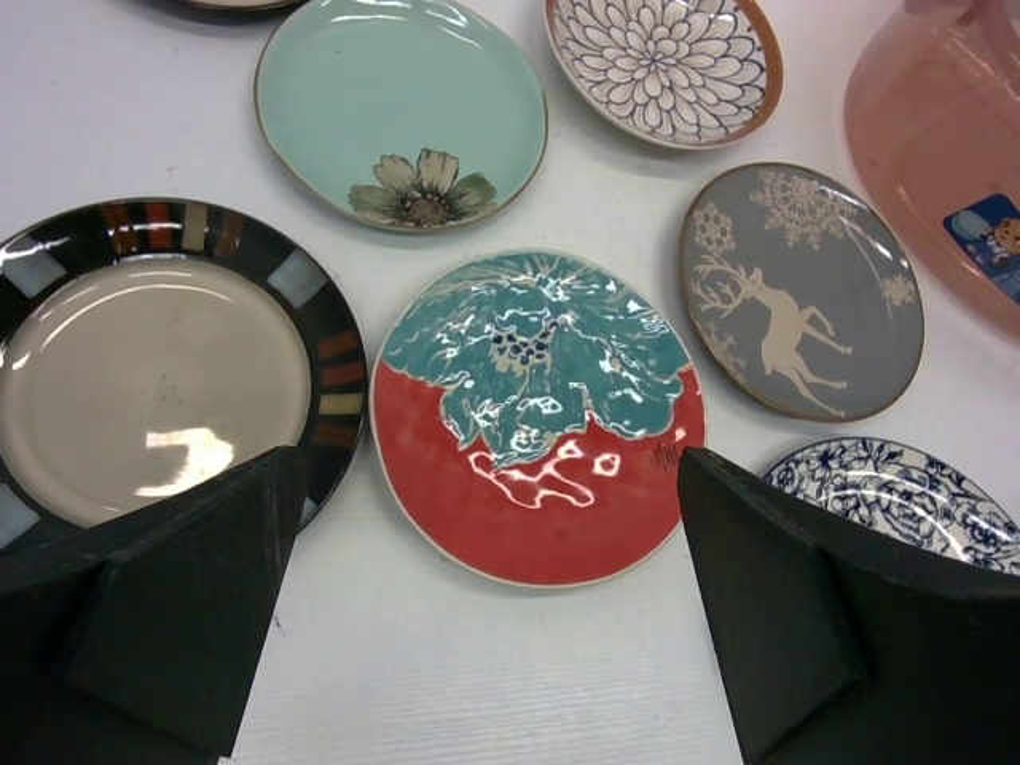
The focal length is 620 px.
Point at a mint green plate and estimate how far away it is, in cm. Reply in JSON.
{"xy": [402, 107], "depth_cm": 43.0}
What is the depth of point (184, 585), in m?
0.096
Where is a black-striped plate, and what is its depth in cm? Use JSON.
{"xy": [51, 263], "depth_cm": 33.3}
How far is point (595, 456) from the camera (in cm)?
39.0
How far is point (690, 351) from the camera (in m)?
0.440
